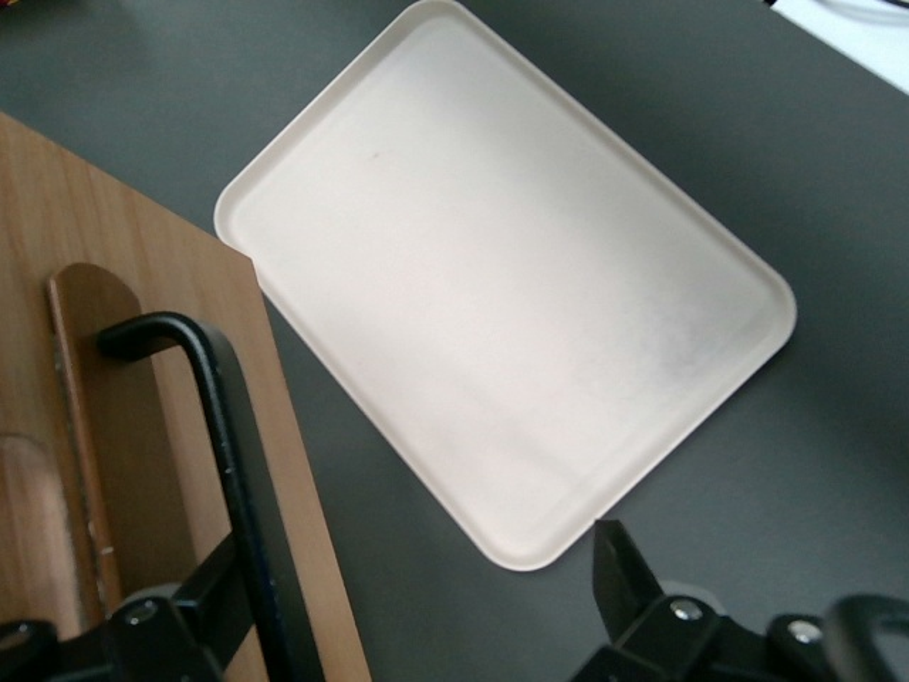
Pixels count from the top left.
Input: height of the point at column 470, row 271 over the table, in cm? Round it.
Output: 0
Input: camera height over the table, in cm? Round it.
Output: 39
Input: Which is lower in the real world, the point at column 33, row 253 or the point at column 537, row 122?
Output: point at column 537, row 122
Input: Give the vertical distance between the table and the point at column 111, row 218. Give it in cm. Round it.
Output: 24
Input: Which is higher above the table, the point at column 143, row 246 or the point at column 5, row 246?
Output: point at column 5, row 246
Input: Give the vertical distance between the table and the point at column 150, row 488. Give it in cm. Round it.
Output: 25
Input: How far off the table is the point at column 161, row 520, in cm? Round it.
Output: 25
